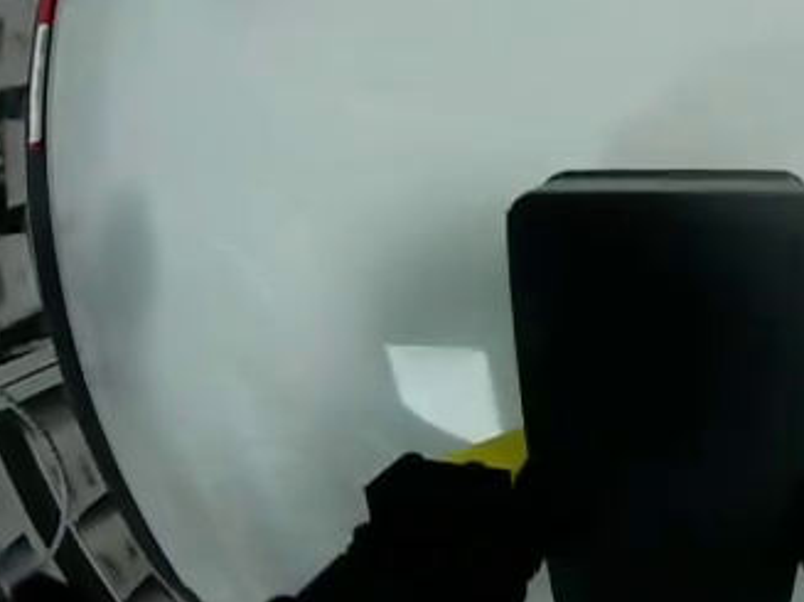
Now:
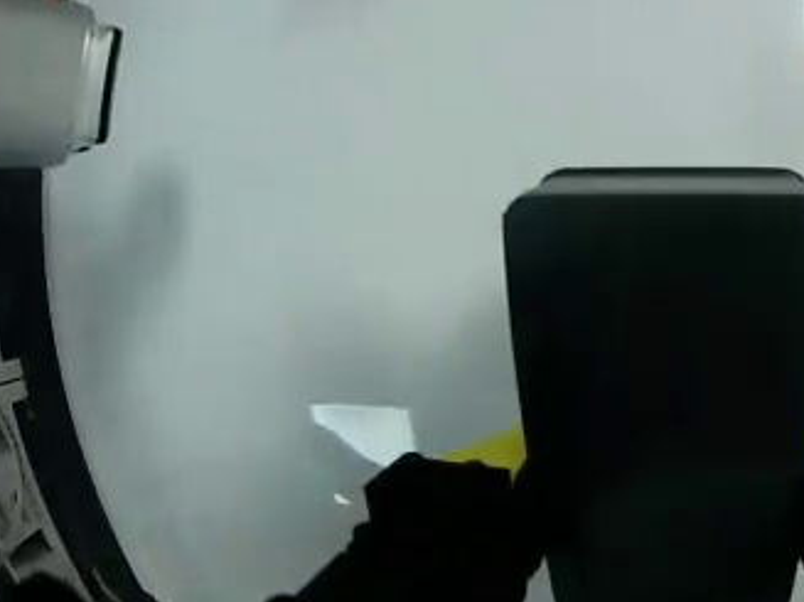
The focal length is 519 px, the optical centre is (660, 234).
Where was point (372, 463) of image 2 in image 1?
hidden
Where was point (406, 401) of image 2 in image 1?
hidden
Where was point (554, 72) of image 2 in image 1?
[533, 50]
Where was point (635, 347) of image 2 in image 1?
moved
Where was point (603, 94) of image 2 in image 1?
[613, 84]
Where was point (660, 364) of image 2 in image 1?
moved
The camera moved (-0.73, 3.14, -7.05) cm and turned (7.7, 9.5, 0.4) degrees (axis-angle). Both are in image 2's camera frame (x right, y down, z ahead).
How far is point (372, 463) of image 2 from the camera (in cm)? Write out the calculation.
Same point in image 1: hidden, so can't triangulate
Depth by eye ≈ 17.4 cm
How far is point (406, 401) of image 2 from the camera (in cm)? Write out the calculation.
Same point in image 1: hidden, so can't triangulate
Depth by eye ≈ 17.4 cm
